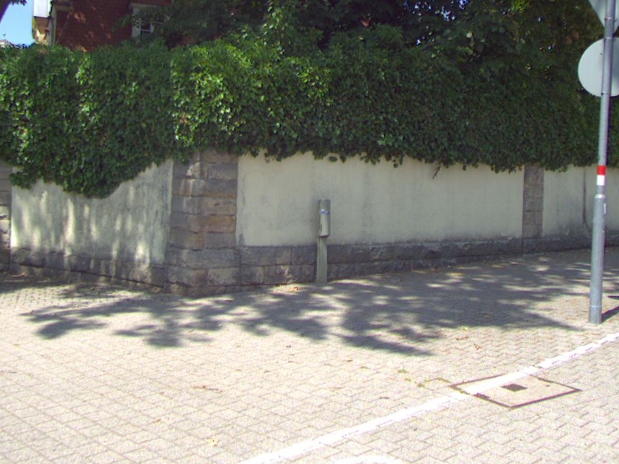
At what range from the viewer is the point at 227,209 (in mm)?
8681

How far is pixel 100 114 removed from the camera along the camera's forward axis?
944 cm

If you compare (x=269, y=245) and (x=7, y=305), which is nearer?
(x=7, y=305)

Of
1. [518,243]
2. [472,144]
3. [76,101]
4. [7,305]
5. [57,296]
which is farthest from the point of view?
[518,243]

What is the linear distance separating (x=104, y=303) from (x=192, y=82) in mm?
2733

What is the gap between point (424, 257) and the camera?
10900 mm

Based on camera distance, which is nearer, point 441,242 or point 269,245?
point 269,245

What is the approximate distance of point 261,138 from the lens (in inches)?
344

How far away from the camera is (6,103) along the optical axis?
10.1 m

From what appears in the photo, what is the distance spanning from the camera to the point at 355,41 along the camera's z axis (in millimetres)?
9728

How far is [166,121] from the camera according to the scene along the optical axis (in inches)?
333

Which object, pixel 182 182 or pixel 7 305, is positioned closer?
pixel 7 305

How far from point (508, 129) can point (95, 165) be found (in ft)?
21.2

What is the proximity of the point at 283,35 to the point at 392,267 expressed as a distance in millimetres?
3595

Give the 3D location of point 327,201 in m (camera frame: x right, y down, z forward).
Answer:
(0.22, -0.39, 9.40)

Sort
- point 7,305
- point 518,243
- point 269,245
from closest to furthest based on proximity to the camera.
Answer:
point 7,305 → point 269,245 → point 518,243

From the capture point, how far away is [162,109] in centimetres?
844

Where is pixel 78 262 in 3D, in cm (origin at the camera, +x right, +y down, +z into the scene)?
(-336, 44, 1000)

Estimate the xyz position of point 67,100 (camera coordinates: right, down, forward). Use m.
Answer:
(-3.49, -1.81, 9.75)

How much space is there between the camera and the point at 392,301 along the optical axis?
8.25 m

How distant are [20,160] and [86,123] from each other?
4.75 feet

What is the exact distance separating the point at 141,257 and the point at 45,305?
1.78 m

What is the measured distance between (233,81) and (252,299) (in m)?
2.54
